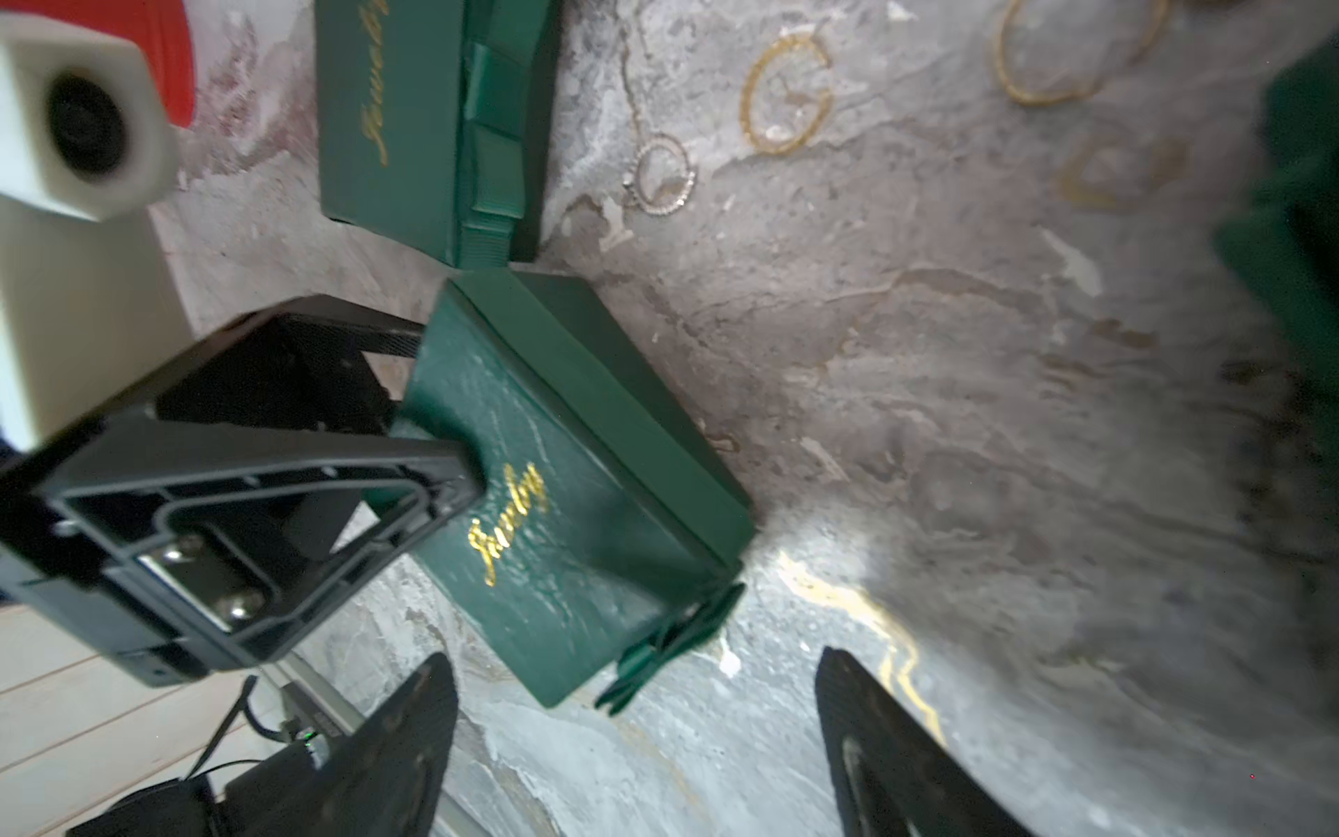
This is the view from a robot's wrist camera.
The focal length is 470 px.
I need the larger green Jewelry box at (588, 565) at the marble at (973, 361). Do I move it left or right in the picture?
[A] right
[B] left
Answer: [A]
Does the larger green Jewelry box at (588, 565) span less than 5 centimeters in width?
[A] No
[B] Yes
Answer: [A]
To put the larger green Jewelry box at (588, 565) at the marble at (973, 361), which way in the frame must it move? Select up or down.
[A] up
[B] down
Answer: [A]
